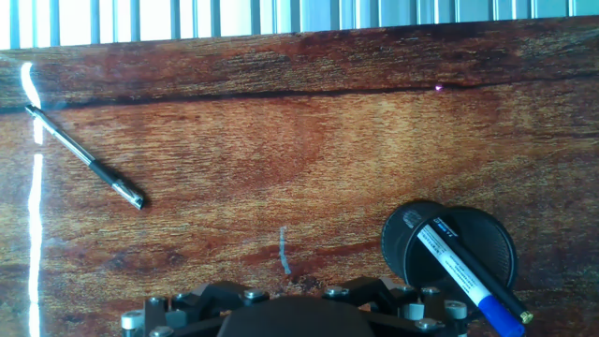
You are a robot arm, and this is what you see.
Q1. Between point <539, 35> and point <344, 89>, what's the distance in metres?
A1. about 0.203 meters

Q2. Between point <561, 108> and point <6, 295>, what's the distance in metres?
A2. about 0.582 meters

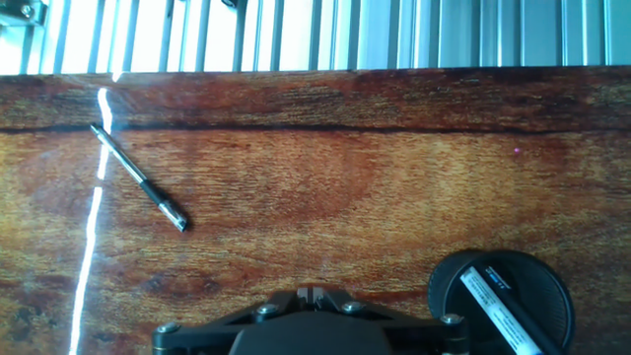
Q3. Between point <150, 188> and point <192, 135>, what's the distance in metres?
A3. about 0.067 meters

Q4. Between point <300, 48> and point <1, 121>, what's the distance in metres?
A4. about 0.329 meters

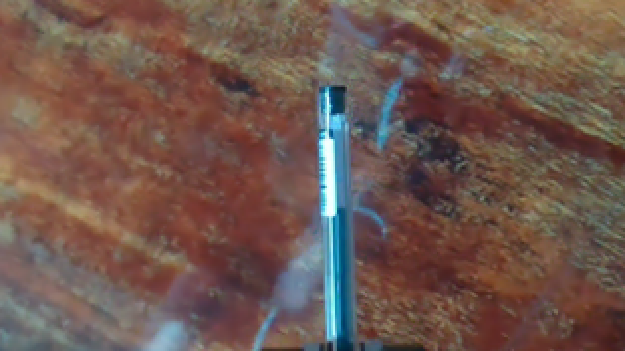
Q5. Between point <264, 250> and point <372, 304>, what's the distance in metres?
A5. about 0.052 meters

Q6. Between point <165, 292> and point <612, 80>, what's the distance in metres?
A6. about 0.215 meters

